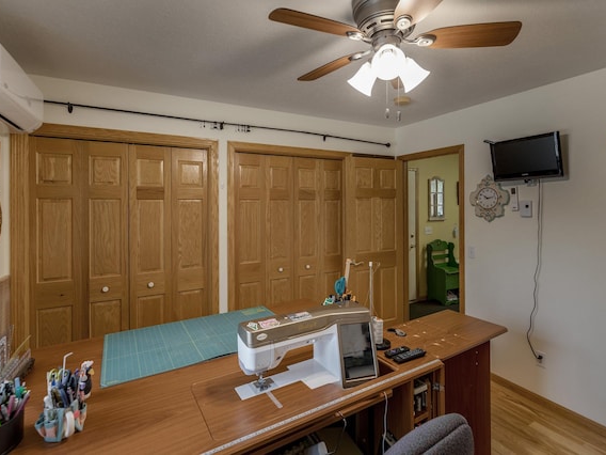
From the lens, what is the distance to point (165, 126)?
257 cm

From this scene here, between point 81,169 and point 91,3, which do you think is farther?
point 81,169

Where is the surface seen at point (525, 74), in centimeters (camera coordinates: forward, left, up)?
(218, -152, 105)

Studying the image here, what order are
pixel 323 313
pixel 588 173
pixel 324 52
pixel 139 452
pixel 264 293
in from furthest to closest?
pixel 264 293
pixel 588 173
pixel 324 52
pixel 323 313
pixel 139 452

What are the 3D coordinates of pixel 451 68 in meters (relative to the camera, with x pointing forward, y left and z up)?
(2.09, -0.97, 1.03)

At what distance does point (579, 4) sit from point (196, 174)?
2565mm

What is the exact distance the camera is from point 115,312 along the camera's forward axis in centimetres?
250

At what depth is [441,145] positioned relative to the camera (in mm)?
3182

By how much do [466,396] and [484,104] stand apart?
236 cm

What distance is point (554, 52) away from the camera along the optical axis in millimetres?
1870

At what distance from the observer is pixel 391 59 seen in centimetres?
135

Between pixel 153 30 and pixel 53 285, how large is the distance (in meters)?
1.85

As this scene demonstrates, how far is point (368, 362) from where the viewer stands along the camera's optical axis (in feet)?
4.15

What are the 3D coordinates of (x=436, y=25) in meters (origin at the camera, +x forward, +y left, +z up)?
(1.57, -0.66, 0.99)

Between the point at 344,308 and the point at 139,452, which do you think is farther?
the point at 344,308

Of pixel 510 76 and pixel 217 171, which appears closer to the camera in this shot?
pixel 510 76

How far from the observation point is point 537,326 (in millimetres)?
2485

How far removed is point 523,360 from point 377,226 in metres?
1.70

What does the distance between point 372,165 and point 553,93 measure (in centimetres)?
157

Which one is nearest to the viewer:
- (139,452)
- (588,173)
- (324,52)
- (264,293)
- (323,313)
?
(139,452)

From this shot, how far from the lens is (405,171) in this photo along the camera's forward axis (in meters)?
3.72

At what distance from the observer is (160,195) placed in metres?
2.61

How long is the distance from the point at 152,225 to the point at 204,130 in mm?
891
